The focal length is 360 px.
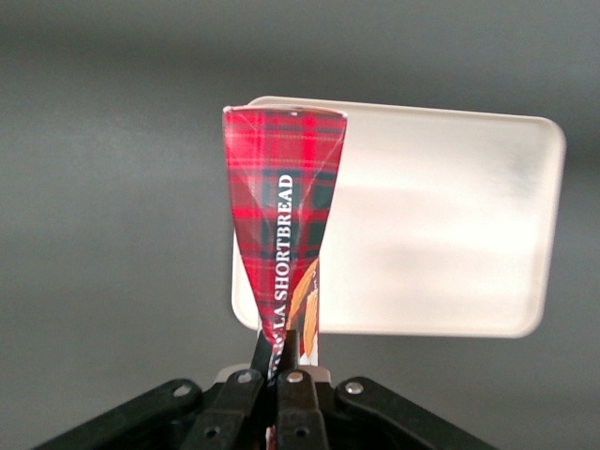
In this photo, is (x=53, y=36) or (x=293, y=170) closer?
(x=293, y=170)

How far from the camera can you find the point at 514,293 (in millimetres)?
440

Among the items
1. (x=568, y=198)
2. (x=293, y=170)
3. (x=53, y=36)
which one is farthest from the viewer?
(x=568, y=198)

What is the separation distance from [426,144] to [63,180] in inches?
16.10

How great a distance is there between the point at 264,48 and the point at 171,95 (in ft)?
0.38

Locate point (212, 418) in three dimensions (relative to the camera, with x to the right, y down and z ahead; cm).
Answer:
(-2.3, 4.7, 9.0)

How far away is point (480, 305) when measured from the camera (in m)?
0.44

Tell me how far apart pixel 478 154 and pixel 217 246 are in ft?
1.04

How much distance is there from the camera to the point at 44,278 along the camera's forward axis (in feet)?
1.36

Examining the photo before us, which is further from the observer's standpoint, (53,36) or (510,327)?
(510,327)

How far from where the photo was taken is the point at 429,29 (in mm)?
400

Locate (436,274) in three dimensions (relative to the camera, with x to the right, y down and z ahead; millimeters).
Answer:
(159, 53, 432)

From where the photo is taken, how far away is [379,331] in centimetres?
43.8

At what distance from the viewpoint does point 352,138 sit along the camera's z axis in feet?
1.34

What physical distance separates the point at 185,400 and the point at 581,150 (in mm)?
502

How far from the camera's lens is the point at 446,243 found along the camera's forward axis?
0.43 meters

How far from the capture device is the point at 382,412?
0.316 feet

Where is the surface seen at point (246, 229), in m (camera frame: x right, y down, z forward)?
(-0.019, 0.000, 0.122)

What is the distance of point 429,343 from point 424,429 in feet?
1.27

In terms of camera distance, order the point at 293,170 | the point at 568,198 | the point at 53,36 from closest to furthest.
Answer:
1. the point at 293,170
2. the point at 53,36
3. the point at 568,198

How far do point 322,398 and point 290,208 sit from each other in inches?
2.38

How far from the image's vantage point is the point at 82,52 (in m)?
0.39

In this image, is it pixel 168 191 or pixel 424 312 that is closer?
pixel 168 191
